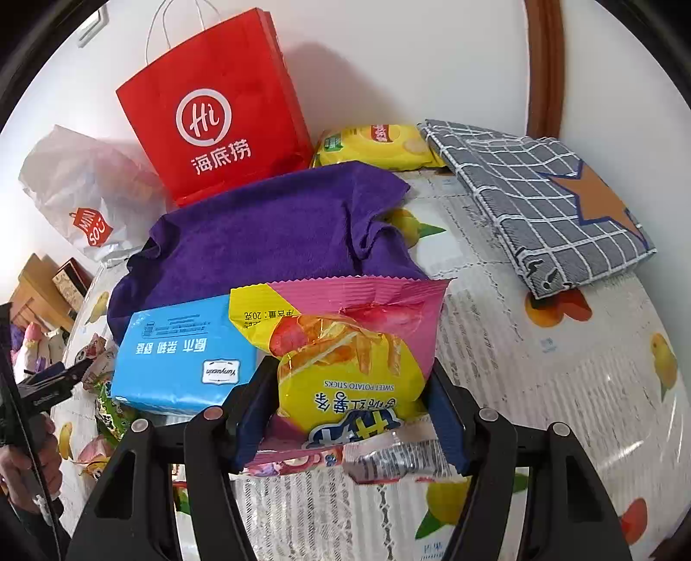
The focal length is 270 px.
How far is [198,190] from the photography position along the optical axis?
1.101ft

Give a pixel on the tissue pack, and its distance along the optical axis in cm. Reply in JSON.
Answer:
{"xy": [186, 350], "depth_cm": 15.3}

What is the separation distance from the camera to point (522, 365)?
0.17 metres

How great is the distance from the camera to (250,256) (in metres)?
0.29

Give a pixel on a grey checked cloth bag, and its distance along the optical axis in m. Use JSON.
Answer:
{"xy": [549, 199], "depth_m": 0.247}

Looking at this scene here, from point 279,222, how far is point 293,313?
236mm

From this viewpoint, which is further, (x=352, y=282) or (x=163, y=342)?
(x=163, y=342)

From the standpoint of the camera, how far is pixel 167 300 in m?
0.27

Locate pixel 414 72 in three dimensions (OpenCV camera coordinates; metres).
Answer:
(0.107, -0.373, 0.324)

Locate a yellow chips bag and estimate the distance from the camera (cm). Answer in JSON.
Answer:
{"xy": [380, 145], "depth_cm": 33.5}

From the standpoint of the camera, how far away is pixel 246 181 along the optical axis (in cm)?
33.2

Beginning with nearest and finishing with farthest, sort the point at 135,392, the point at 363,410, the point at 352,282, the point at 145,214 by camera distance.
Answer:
1. the point at 363,410
2. the point at 352,282
3. the point at 135,392
4. the point at 145,214

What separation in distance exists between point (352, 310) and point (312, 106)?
1.371ft

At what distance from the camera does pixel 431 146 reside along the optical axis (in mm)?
310

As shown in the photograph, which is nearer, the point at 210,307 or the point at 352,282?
the point at 352,282

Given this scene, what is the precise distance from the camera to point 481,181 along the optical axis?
240 millimetres

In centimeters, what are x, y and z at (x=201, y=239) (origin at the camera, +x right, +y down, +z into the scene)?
(-21.2, -7.7, 33.1)

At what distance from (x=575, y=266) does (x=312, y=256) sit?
258 millimetres

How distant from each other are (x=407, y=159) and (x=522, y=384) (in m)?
0.31

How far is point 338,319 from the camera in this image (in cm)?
9.5
